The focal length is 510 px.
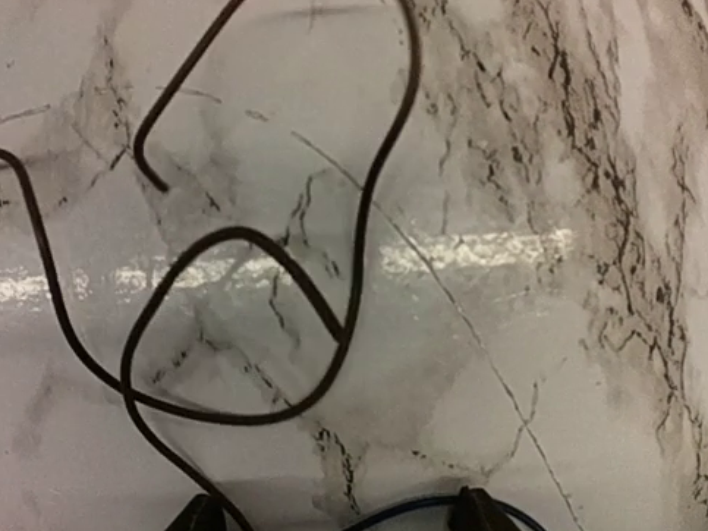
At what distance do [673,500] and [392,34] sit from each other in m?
0.125

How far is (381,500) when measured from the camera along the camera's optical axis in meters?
0.095

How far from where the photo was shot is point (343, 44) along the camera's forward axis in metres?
0.094

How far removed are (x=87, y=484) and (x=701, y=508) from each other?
148 millimetres

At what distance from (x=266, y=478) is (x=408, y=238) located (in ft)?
0.181

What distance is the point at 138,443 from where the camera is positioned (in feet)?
0.306

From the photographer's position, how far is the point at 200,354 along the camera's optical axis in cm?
9.4

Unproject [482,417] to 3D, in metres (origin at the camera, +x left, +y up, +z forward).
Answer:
(-0.026, -0.030, 0.096)

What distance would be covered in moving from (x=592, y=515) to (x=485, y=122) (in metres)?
0.089

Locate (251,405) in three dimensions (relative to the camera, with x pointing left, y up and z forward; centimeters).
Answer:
(2.0, -2.7, 9.4)

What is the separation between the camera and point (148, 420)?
9.3cm

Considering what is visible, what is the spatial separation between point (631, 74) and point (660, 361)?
6.4cm

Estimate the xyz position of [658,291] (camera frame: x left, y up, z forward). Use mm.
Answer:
(-67, -6, 97)

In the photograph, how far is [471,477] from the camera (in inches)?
3.77

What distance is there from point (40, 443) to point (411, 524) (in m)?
0.083

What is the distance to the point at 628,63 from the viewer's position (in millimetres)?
96

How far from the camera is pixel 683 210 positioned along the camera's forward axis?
0.318 feet

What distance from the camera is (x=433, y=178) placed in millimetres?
95
